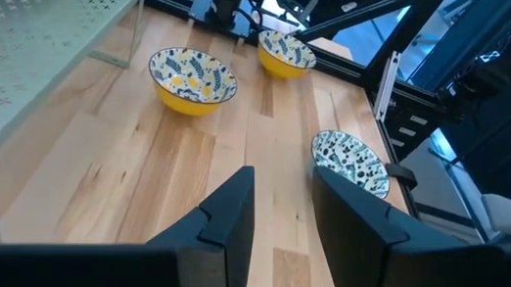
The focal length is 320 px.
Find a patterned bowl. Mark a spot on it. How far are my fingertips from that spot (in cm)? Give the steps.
Where the fingertips would meet: pixel (286, 183), depth ≈ 11.0 cm
Patterned bowl: pixel (343, 154), depth ≈ 48.0 cm
Ahead = object depth − fingertip depth = 48.0 − 11.0 = 37.0 cm
Right of the fingertips ≈ 12.1 cm
Down from the fingertips ≈ 2.1 cm
Distance = √(ahead² + right² + down²) = √(37.0² + 12.1² + 2.1²) = 39.0 cm
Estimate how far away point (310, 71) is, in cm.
69.4
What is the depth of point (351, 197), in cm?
8.0
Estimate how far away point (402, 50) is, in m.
0.668
